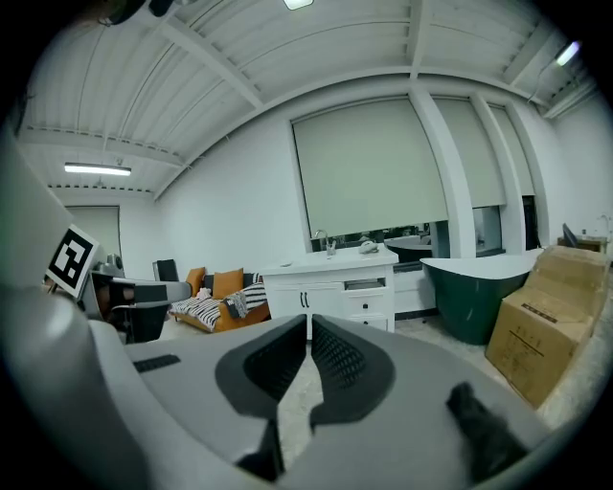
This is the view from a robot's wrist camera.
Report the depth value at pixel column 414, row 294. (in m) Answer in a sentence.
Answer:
The photo places pixel column 414, row 294 at a depth of 1.21 metres.
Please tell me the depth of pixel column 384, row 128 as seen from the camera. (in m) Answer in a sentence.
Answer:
The photo places pixel column 384, row 128 at a depth of 1.30 metres.
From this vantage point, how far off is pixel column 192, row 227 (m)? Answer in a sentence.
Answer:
The range from the camera to pixel column 192, row 227 is 2.20 metres.
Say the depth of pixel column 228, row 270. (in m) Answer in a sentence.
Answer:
The z-distance from the camera to pixel column 228, row 270 is 1.95 metres.
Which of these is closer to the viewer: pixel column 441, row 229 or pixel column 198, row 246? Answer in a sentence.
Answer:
Of pixel column 441, row 229 and pixel column 198, row 246, nearest the camera position is pixel column 441, row 229.
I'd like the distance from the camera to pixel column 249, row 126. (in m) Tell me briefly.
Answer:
Pixel column 249, row 126 sits 1.67 metres from the camera.
